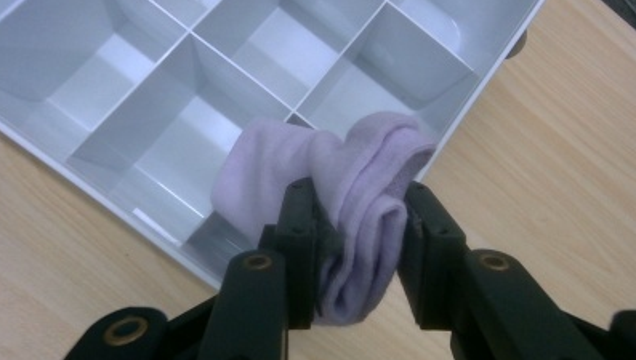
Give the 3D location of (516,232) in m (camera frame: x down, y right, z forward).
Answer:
(0.037, 0.137, 0.237)

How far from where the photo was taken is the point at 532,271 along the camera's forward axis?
23.6cm

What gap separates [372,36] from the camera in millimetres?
213

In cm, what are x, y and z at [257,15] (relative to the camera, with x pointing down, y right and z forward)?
(-10.2, -3.8, 21.6)

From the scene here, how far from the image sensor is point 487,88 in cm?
24.7

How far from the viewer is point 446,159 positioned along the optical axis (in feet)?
0.774

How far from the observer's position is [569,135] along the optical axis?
0.253 m

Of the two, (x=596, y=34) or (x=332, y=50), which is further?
(x=596, y=34)

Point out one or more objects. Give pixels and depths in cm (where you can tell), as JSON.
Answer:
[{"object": "lilac cloth", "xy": [358, 183]}, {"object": "tray", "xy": [471, 90], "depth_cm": 16.8}]

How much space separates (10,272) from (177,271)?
0.088 meters

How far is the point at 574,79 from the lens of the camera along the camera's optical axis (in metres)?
0.259

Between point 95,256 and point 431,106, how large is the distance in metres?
0.222

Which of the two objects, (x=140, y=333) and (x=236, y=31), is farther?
(x=236, y=31)

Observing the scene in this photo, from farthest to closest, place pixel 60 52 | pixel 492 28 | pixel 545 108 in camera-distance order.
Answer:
pixel 545 108
pixel 492 28
pixel 60 52

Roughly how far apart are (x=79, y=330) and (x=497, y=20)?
0.311 meters

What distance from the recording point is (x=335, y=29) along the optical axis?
23.0 cm

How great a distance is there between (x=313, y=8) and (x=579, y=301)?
0.270 m

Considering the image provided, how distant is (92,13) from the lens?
19.0 centimetres
